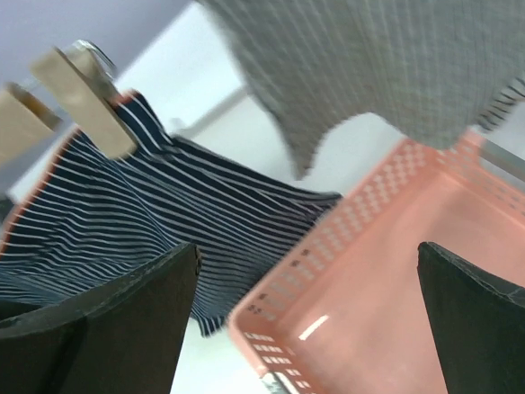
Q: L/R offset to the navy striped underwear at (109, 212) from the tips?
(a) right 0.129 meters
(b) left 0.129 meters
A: b
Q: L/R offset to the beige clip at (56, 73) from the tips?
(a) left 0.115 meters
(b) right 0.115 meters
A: a
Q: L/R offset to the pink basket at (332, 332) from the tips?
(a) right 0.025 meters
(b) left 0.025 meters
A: a
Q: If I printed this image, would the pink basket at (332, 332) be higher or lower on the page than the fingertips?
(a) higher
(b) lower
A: b
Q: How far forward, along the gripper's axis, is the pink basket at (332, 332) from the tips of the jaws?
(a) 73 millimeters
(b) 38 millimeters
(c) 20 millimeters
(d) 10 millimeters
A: a
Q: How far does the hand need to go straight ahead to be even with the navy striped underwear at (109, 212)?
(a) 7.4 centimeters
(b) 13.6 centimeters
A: a
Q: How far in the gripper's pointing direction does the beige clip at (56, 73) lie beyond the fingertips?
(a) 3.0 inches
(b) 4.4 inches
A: a
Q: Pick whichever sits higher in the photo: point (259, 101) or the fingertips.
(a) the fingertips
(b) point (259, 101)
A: b
